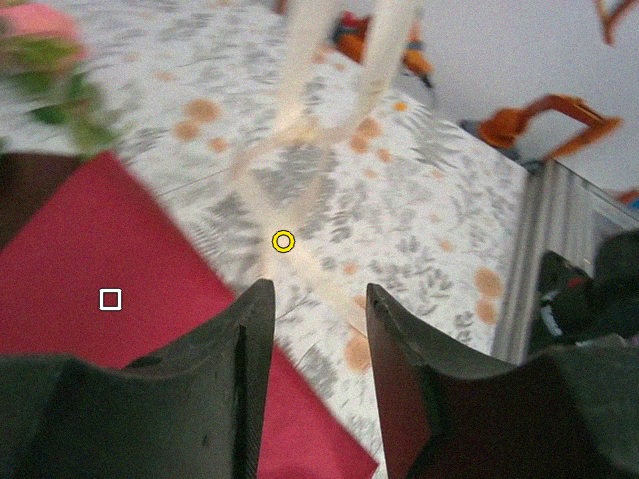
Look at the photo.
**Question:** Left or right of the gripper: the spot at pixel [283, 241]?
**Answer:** left

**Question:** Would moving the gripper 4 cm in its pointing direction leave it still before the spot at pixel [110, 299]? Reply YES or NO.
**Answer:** YES

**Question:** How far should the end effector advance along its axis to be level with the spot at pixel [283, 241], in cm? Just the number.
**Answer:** 18.3

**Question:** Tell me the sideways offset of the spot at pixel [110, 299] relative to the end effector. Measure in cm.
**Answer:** left: 15.7

